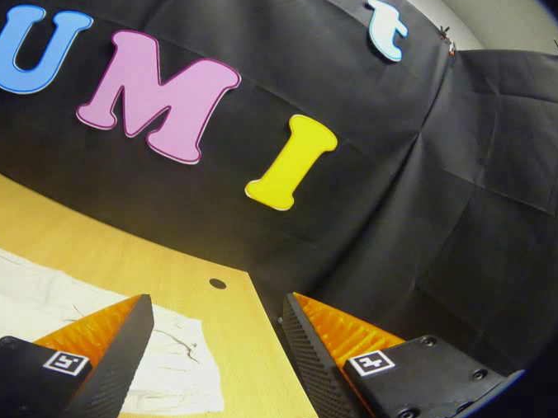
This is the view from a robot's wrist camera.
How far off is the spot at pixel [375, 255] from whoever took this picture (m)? 0.972
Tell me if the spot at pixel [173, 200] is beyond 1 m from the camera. No
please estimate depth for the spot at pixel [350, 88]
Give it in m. 0.754
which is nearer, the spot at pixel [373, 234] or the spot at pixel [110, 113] spot at pixel [110, 113]
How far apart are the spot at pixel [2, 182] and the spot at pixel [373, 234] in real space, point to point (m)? 1.386
